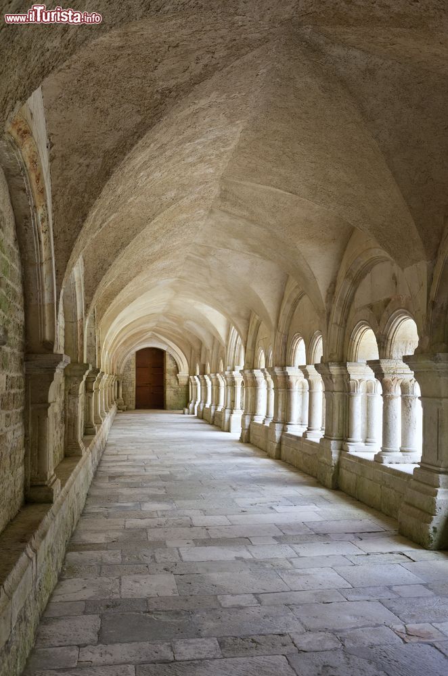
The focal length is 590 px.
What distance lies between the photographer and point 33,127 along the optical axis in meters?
3.78

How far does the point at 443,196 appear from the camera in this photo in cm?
543

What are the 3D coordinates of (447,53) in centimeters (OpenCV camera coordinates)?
(147, -186, 384)

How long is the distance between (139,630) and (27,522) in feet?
3.47

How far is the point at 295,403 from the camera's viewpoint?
11.4m

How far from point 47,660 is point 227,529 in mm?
3042

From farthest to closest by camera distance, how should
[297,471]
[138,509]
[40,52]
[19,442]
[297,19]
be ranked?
1. [297,471]
2. [138,509]
3. [19,442]
4. [297,19]
5. [40,52]

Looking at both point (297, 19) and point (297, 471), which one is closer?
point (297, 19)

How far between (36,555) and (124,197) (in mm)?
3598

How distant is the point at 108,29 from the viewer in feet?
10.4

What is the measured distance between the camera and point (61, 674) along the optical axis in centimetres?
310

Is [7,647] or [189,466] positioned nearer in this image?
[7,647]

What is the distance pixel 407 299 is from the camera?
6746 millimetres

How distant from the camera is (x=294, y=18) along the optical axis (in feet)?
12.1

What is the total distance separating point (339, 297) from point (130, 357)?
83.1ft

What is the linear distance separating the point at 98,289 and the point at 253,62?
476cm

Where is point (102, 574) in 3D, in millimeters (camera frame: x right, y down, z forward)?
(-970, 1894, 4680)

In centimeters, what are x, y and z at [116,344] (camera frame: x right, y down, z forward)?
(-393, 23, 2133)

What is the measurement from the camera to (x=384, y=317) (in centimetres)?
729

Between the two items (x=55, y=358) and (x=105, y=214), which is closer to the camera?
(x=55, y=358)

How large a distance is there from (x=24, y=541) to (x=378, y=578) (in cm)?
274

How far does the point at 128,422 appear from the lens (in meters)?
21.9

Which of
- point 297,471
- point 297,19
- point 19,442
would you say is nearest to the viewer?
point 297,19
